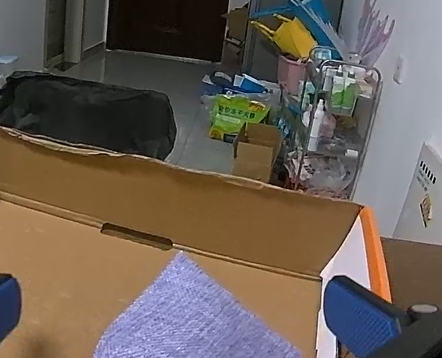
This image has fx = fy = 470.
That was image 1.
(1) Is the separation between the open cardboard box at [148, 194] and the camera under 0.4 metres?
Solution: Yep.
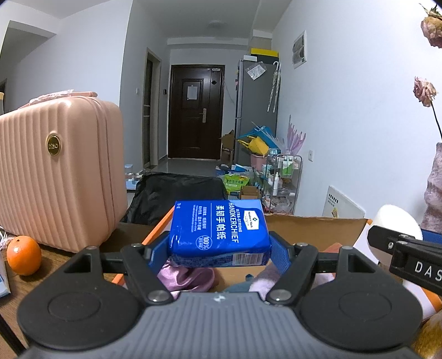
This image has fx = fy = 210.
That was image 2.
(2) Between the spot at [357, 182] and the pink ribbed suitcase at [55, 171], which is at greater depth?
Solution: The spot at [357, 182].
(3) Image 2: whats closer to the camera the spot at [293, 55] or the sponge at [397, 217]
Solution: The sponge at [397, 217].
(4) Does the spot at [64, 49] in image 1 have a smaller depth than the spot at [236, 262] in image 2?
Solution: Nope.
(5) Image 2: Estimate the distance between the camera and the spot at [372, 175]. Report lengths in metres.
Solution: 0.82 metres.
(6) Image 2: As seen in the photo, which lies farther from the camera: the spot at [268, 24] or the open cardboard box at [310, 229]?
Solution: The spot at [268, 24].
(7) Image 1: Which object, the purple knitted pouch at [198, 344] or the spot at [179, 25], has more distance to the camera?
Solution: The spot at [179, 25].
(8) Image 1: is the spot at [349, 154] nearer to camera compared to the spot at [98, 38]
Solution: Yep.
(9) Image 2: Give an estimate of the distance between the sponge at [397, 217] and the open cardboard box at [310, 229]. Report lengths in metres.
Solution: 0.18 metres.
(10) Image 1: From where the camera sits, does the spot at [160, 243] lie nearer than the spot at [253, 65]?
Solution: Yep.
